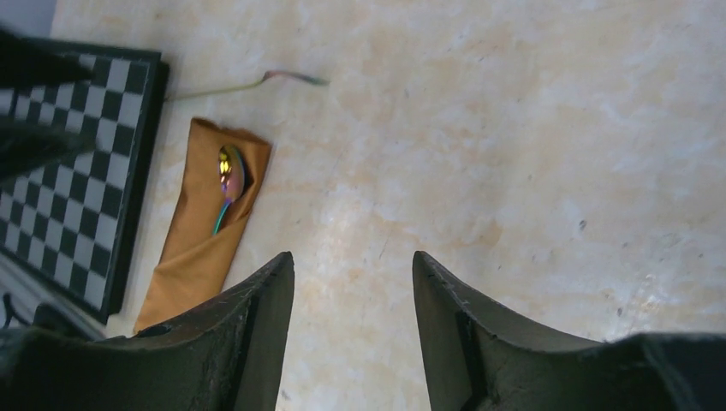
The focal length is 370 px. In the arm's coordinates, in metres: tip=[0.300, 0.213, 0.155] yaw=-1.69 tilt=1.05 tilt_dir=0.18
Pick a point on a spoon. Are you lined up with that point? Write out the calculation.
Spoon: at (230, 157)
Spot straight below the gripper: (442, 254)
Gap right in the image ≈ -0.182 m
Gap up in the image ≈ 0.084 m
Image right, in the arm's axes = (cos(yaw), sin(yaw)) = (cos(-1.69), sin(-1.69)) = (-0.119, -0.993)
Image up, in the arm's axes = (-sin(yaw), cos(yaw)) = (0.993, -0.119)
Move = gap right × image right + gap up × image up = -0.182 × (-0.119, -0.993) + 0.084 × (0.993, -0.119) = (0.105, 0.171) m
New position = tip + move = (0.300, 0.213) + (0.105, 0.171) = (0.405, 0.384) m
Distance to move = √(0.105² + 0.171²) = 0.201 m
Lined up (within 0.02 m)? 0.201 ≥ 0.02, so no
